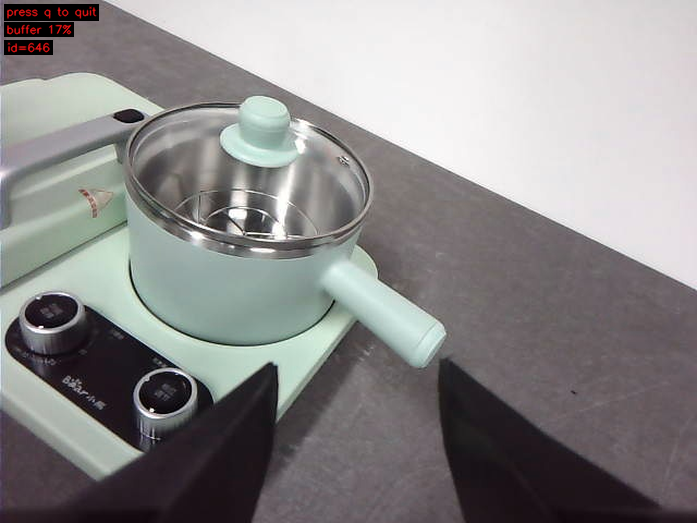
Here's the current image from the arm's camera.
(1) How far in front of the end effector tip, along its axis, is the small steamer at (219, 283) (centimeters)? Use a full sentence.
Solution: The axial distance from the jaws to the small steamer at (219, 283) is 15.8 centimetres.
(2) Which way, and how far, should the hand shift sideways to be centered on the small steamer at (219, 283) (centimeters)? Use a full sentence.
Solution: In the left-right direction, the small steamer at (219, 283) is displaced from the claw by 8.1 centimetres left.
